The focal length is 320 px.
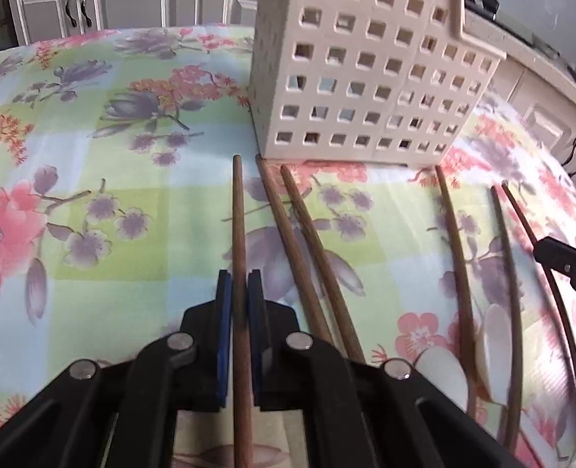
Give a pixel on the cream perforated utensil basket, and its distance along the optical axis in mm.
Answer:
(364, 60), 142 mm

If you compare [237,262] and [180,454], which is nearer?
[180,454]

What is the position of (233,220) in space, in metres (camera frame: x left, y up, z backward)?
(0.027, 0.007, -0.154)

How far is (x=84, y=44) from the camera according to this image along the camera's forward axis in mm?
256

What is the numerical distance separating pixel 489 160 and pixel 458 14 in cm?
19.3

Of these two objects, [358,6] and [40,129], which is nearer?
[358,6]

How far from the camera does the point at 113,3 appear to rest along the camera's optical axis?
555 mm

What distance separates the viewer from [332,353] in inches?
2.90

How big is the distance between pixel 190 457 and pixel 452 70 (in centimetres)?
23.0

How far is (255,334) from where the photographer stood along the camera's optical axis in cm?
8.3

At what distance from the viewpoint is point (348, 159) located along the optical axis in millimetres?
200

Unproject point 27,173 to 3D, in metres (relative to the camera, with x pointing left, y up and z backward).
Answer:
(0.165, 0.035, -0.149)

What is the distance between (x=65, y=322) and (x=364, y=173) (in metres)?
0.195

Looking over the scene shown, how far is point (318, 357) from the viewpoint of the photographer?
2.85 inches

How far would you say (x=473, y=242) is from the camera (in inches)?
7.66

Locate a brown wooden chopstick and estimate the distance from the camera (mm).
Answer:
[240, 224], 151 mm

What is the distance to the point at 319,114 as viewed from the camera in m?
0.168

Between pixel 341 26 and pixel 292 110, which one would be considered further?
pixel 292 110

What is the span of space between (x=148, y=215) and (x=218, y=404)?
0.119 meters
